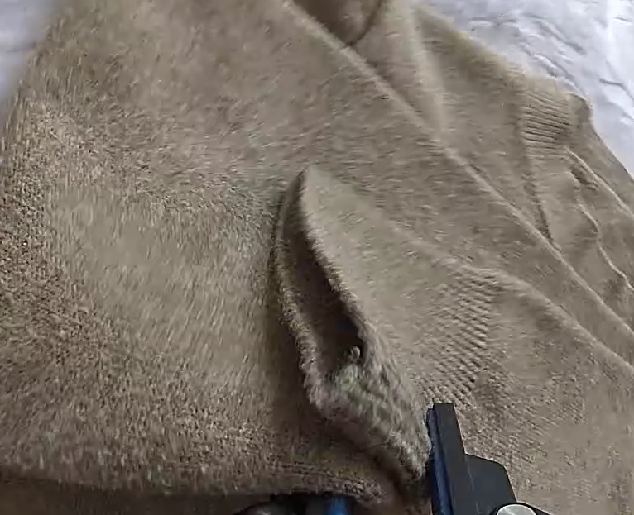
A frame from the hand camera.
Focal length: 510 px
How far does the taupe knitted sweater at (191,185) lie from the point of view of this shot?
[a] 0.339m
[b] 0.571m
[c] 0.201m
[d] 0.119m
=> [d]
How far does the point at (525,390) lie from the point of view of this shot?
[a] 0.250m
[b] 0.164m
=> [b]
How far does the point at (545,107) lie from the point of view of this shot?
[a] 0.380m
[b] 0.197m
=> [b]
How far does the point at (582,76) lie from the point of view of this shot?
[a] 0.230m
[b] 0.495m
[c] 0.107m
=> [a]
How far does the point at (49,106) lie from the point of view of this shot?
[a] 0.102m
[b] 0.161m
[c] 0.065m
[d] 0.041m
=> [a]
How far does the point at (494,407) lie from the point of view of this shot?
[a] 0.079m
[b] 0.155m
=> [b]
